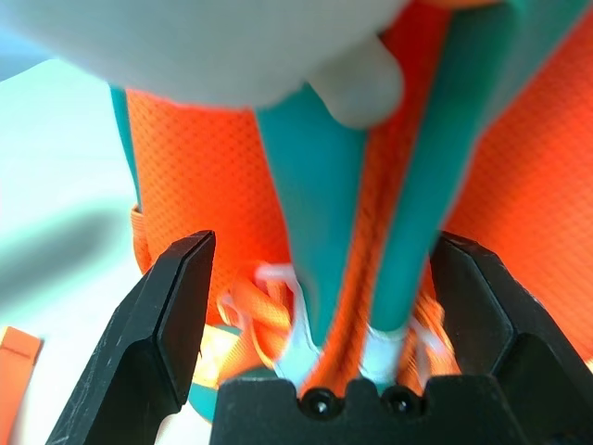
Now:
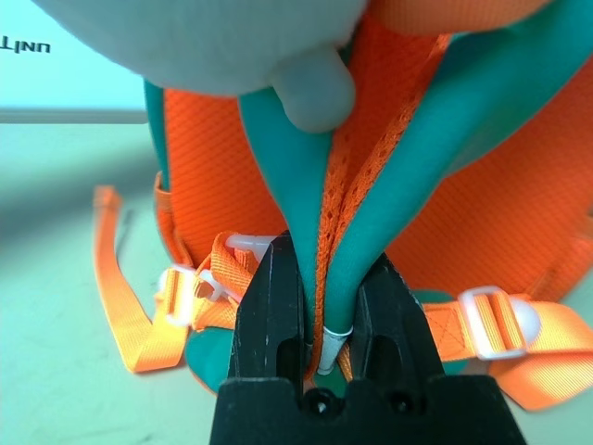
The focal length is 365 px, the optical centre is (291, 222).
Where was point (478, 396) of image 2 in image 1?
on the gripper
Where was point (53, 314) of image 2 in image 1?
out of view
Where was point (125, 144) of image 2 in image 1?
[31, 219]
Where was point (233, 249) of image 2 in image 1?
moved
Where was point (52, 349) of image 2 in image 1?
out of view
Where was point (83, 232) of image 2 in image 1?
out of view
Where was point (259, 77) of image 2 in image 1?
moved
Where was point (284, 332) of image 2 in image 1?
on the gripper
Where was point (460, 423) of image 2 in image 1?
on the gripper
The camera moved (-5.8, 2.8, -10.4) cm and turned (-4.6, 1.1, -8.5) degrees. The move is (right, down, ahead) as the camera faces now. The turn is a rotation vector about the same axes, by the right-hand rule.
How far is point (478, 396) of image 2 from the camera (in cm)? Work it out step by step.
In image 1: it moves with the camera, so can't triangulate
Estimated depth: about 6.3 cm
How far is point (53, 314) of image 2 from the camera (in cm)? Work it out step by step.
In image 1: out of view, so can't triangulate
Estimated depth: about 29.0 cm
